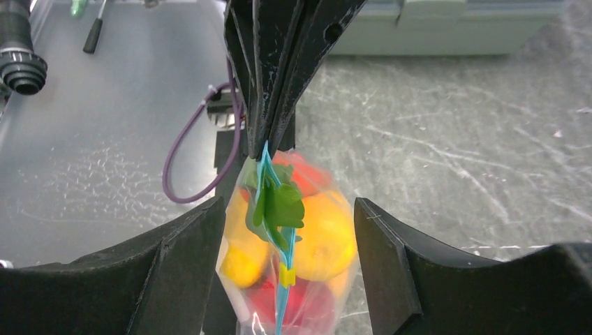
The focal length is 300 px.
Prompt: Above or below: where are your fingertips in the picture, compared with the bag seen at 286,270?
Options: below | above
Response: above

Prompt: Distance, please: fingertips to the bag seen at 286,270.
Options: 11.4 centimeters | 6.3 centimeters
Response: 6.3 centimeters

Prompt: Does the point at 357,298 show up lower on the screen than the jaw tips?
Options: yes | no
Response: yes

